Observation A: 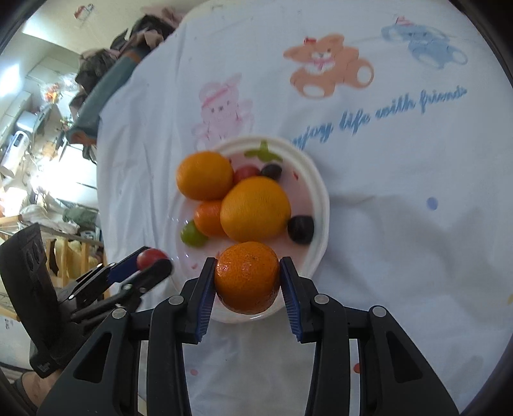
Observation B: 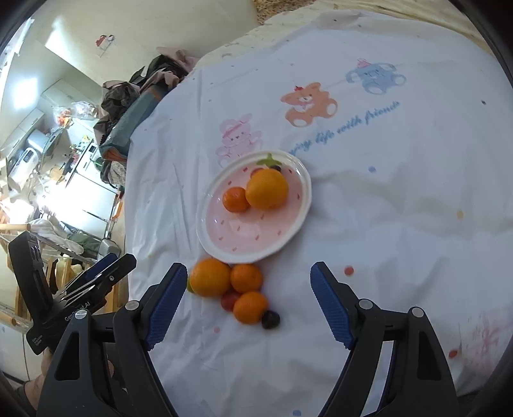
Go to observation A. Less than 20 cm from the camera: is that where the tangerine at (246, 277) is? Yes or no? Yes
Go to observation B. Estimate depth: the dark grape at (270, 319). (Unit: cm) The depth is 21.0 cm.
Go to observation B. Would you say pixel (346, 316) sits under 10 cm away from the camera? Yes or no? Yes
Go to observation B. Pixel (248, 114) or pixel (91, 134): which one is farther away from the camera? Pixel (91, 134) is farther.
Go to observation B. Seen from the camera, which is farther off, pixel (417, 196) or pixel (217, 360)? The farther one is pixel (217, 360).
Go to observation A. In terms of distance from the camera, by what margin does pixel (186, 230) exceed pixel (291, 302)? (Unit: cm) Around 13.9 cm, I think.
